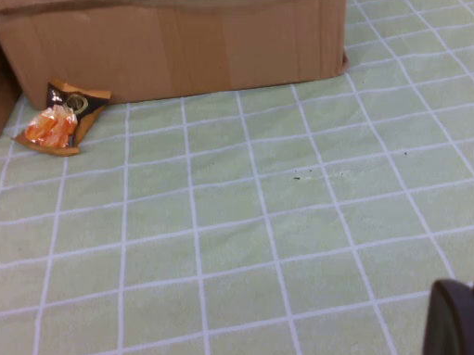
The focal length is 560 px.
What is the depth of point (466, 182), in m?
0.380
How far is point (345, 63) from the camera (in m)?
0.488
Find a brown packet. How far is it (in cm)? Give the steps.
Position in the image: (76, 107)
Opposite edges: (42, 152), (79, 88)
Size in the image = √((79 − 42)² + (152 − 88)²) = 74 px
Real size ≈ 6.2 cm
Depth = focal length × real size ÷ size in the image = 560 × 6.2 ÷ 74 = 46.9 cm
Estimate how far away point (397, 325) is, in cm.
30.5
